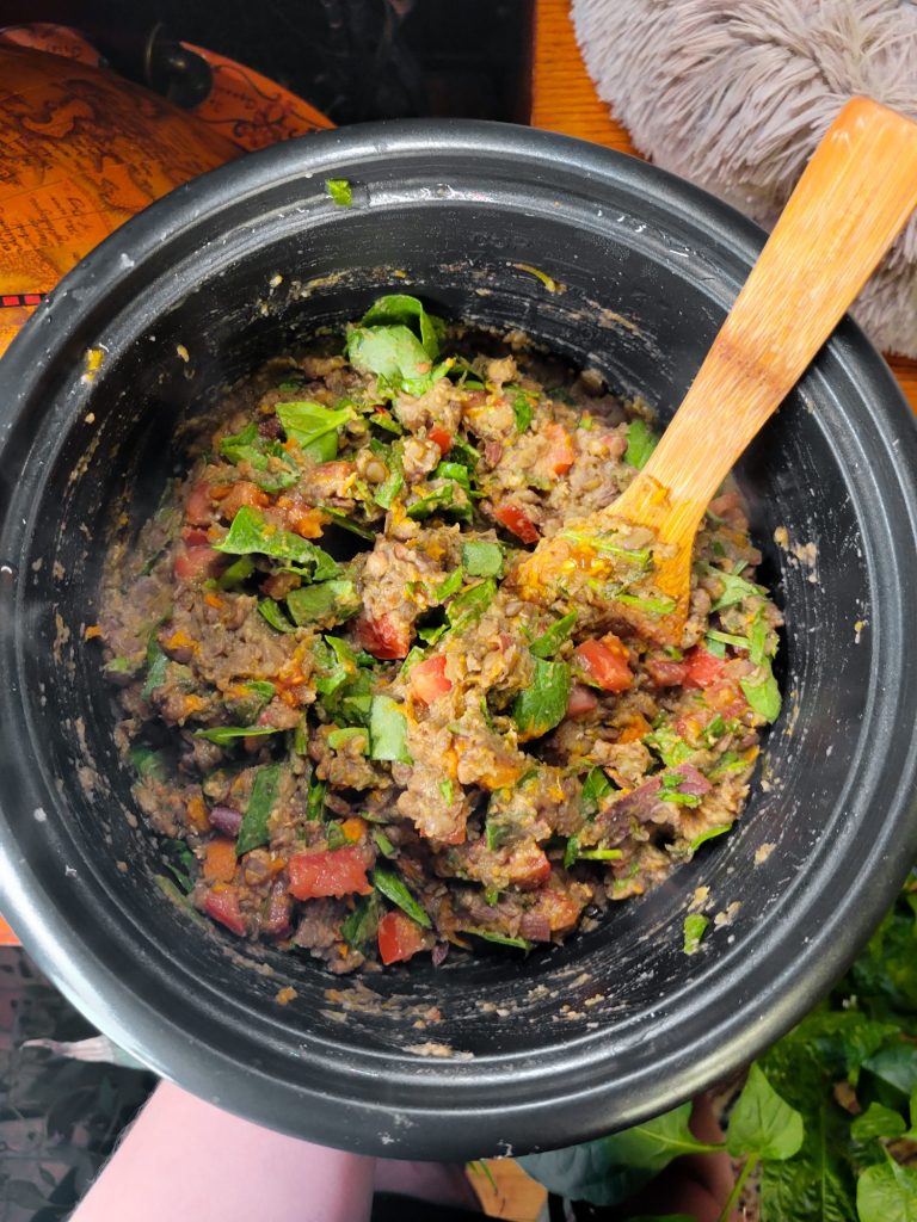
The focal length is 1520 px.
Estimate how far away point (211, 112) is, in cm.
59.8
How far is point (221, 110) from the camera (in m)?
0.60
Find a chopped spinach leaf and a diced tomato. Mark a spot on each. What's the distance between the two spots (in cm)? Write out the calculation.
Chopped spinach leaf: at (259, 809), depth ≈ 47.0 cm
Diced tomato: at (327, 874), depth ≈ 46.5 cm
Gap in the image plane ≈ 2.9 cm
Depth gap = 47.0 - 46.5 = 0.5 cm
Total distance = sqrt(gap in the image plane^2 + depth gap^2) = sqrt(2.9^2 + 0.5^2) = 2.9 cm
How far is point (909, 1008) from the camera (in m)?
0.58
